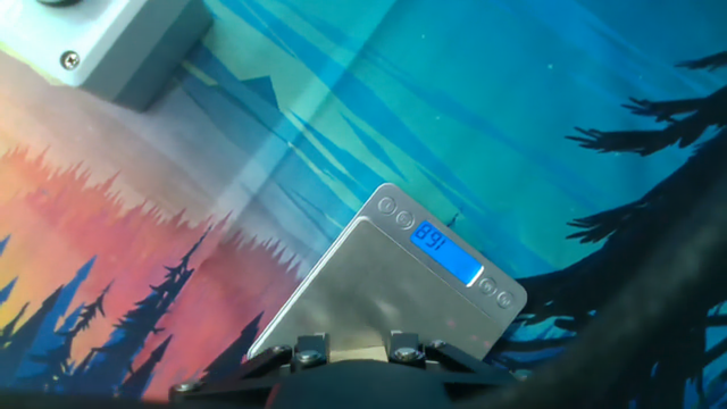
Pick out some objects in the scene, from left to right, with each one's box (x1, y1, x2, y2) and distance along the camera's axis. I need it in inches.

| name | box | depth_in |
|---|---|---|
| gray plastic box | [0, 0, 212, 111] | 8.8 |
| silver digital scale | [250, 184, 527, 358] | 10.8 |

